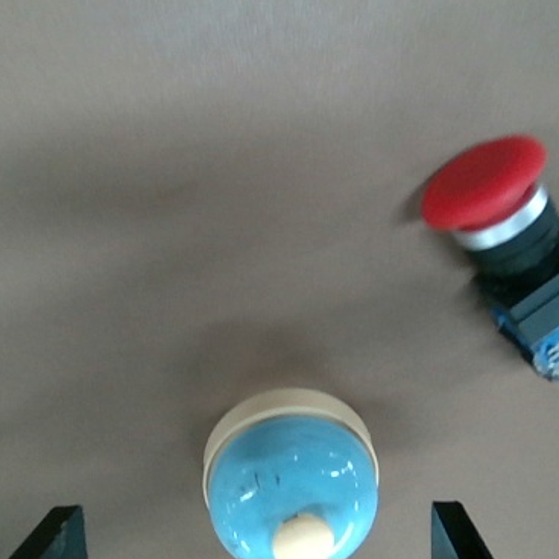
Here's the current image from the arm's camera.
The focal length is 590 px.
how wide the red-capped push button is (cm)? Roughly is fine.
4 cm
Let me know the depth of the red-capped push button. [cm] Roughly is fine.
16 cm
